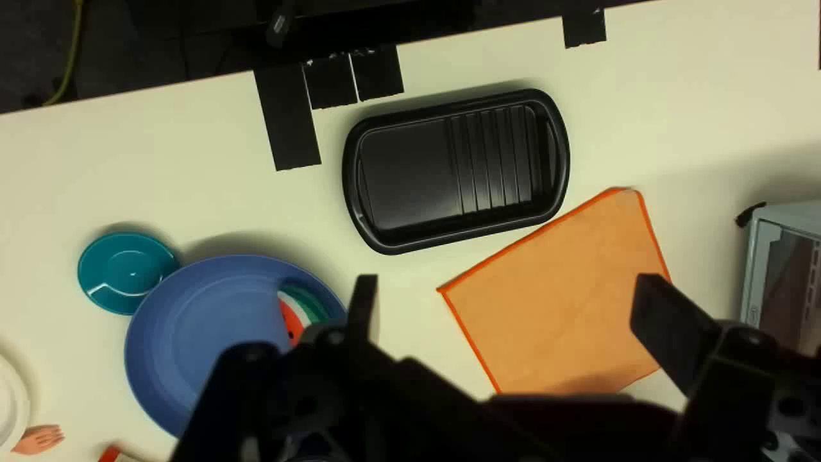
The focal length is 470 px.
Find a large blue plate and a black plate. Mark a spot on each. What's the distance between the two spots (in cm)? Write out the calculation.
Large blue plate: at (209, 310), depth ≈ 54.1 cm
Black plate: at (457, 165), depth ≈ 54.2 cm
Gap in the image plane ≈ 33.0 cm
Depth gap = 54.2 - 54.1 = 0.1 cm
Total distance = √(gap in the image plane² + depth gap²) = √(33.0² + 0.1²) = 33.0 cm
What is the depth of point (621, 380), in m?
0.660
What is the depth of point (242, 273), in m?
0.528
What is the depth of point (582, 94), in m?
0.543
